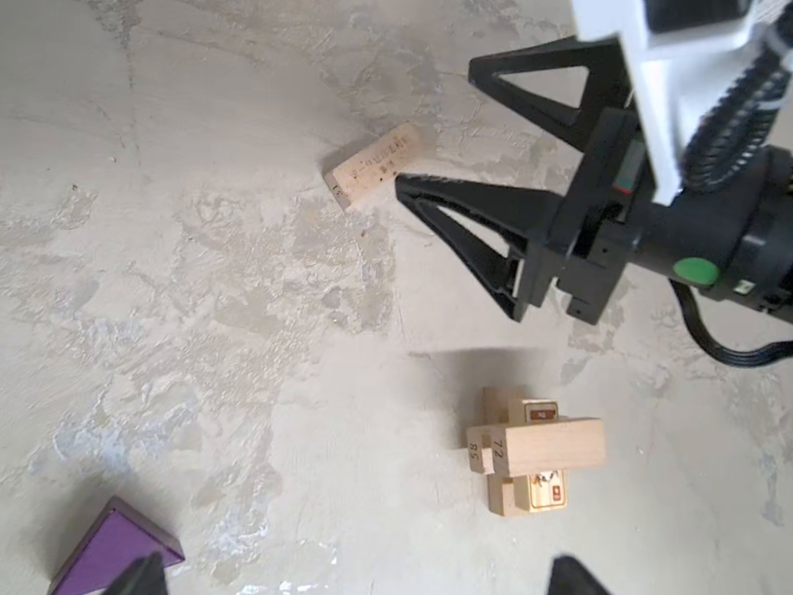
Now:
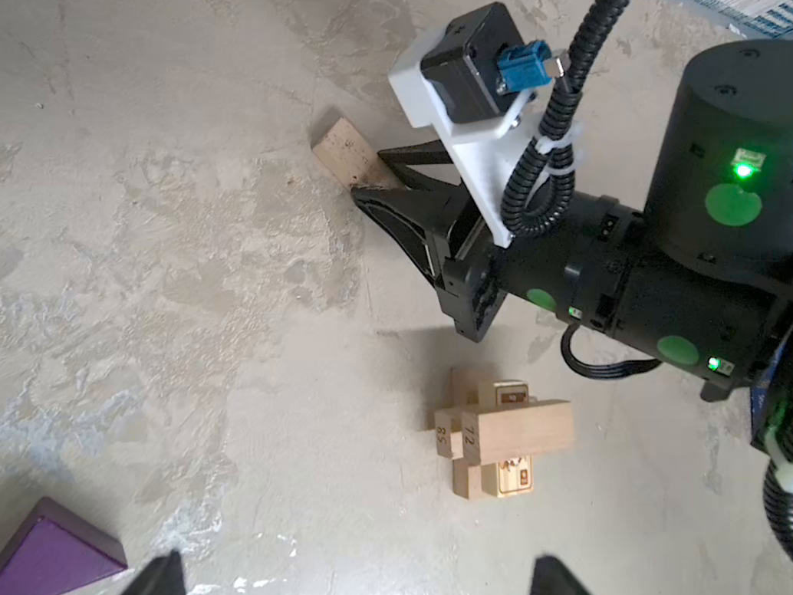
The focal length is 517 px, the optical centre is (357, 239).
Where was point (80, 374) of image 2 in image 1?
[145, 388]
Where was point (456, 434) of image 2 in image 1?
[487, 449]
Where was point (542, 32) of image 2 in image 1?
hidden
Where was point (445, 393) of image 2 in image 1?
[478, 412]
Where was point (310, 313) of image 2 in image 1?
[346, 336]
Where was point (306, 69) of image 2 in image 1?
[338, 116]
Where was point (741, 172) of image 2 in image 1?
moved
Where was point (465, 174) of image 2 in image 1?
moved
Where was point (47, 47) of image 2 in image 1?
[119, 111]
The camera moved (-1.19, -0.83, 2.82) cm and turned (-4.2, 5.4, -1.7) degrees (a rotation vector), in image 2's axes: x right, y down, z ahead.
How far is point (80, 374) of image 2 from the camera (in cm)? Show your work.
Match in image 1: (145, 388)
Lens distortion: small, but non-square pixels can throw off triangulation
Depth by eye: about 24.0 cm
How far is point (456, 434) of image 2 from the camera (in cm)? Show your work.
Match in image 1: (487, 449)
Lens distortion: small, but non-square pixels can throw off triangulation
Depth by eye: about 30.2 cm
